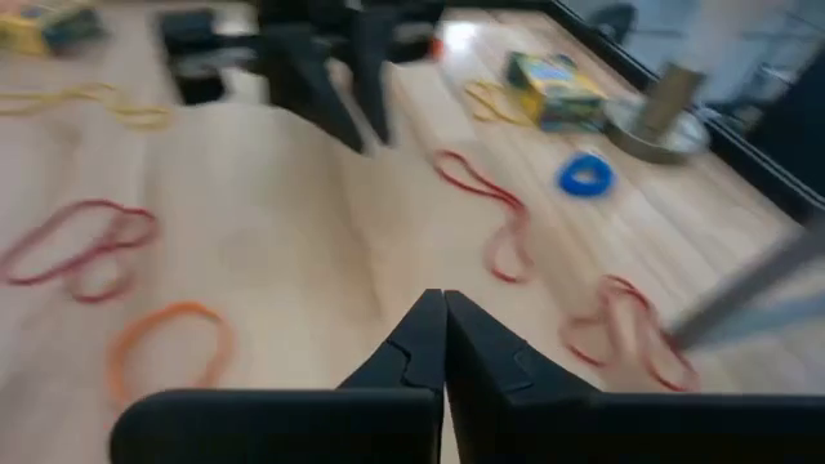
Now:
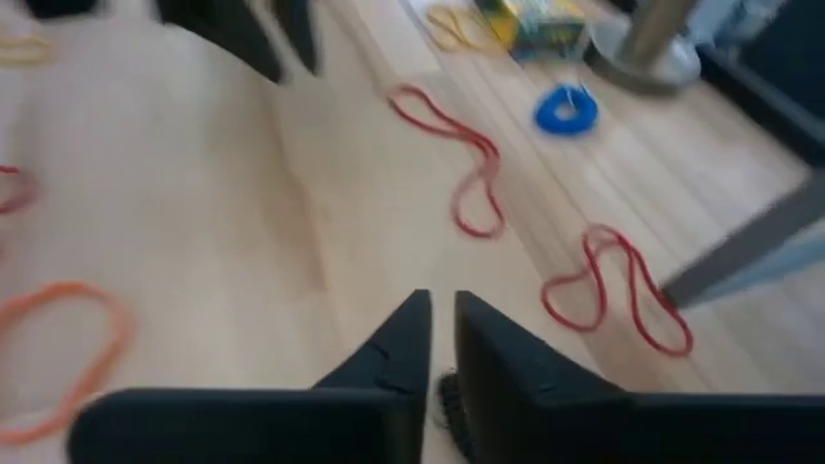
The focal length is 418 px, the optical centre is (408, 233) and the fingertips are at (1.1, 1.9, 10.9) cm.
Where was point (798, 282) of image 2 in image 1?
[795, 336]
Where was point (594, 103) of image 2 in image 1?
[611, 170]
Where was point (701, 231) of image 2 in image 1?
[705, 283]
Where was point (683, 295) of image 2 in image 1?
[688, 340]
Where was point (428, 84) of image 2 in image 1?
[466, 149]
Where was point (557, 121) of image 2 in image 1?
[578, 185]
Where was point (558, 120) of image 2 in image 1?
[579, 184]
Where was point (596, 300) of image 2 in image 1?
[610, 341]
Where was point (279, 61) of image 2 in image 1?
[360, 135]
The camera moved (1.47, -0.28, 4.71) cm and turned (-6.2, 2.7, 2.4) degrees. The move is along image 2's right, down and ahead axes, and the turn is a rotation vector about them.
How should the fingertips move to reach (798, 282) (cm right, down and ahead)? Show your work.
In image 1: (795, 336)
Lens distortion: small
With the camera's turn undone = (795, 336) rotated by (6.2, -2.7, -2.4) degrees = (756, 271)
Disparity in x = 756 − 798 = -42 px
Pixels from centre = 756 − 408 = 348 px
Depth = (focal length × move right − pixels from centre × move ahead) / disparity = (418 × 1.47 − 348 × 4.71) / (-42) = (614.46 − 1639.08) / (-42) = -1024.62 / (-42) = 24.4 cm
Right of the camera ≈ 23.1 cm
Down from the camera ≈ 2.9 cm
From the fingertips = (right, down, depth) − fingertips = (23.1, 2.9, 24.4) − (1.1, 1.9, 10.9) = (22.0, 1.0, 13.5) cm
Is that point where the fingertips would close? no
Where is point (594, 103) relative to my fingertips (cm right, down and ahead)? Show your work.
In image 1: (611, 170)
Lens distortion: small
With the camera's turn undone = (611, 170) rotated by (6.2, -2.7, -2.4) degrees = (588, 117)
Disparity in y = 117 − 103 = 14 px
Pixels from centre = 117 − 233 = -116 px
Depth = (focal length × move down − pixels from centre × move ahead) / disparity = (418 × (-0.28) − (-116) × 4.71) / 14 = (-117.04 − (-546.36)) / 14 = 429.32 / 14 = 30.7 cm
Right of the camera ≈ 13.8 cm
Down from the camera ≈ -9.6 cm
From the fingertips = (right, down, depth) − fingertips = (13.8, -9.6, 30.7) − (1.1, 1.9, 10.9) = (12.7, -11.5, 19.8) cm
Is that point where the fingertips would close? no
